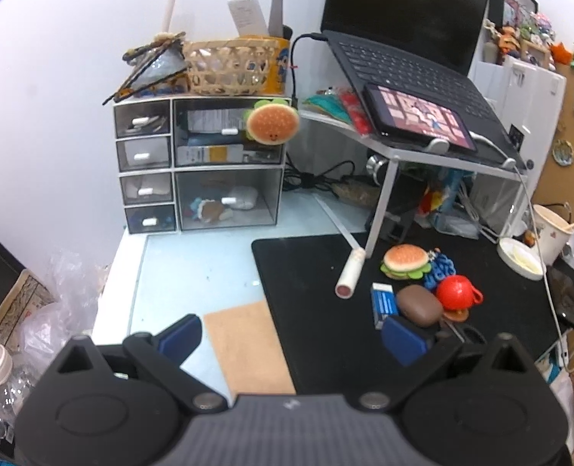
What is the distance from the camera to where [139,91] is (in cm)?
29.0

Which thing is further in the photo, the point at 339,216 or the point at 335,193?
the point at 335,193

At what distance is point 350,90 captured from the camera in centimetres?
40.5

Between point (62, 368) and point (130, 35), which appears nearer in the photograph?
point (62, 368)

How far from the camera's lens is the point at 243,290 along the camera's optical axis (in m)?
0.296

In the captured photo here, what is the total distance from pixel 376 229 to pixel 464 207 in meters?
0.343

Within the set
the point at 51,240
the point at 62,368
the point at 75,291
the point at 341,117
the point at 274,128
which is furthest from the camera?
the point at 51,240

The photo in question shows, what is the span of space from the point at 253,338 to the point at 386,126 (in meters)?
0.246

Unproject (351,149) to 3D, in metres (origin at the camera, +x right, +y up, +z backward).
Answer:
(0.132, 0.174, -0.555)

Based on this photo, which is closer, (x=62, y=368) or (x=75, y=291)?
(x=62, y=368)

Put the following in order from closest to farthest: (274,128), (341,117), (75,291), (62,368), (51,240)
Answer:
1. (62,368)
2. (274,128)
3. (341,117)
4. (75,291)
5. (51,240)

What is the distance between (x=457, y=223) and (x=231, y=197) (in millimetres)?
419

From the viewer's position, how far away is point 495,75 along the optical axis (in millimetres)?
448

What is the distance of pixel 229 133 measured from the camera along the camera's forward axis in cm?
32.0

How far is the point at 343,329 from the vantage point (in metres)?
0.255

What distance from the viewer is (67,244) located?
0.476m

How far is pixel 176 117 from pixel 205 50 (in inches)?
3.53

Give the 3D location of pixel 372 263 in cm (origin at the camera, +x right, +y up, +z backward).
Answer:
(10.9, -3.8, -34.9)

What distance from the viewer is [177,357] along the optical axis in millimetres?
102

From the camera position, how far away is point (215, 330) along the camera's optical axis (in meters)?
0.243

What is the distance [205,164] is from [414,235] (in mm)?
331

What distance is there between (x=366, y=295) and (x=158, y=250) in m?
0.261

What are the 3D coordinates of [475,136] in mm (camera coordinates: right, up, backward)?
(268, 143, -322)
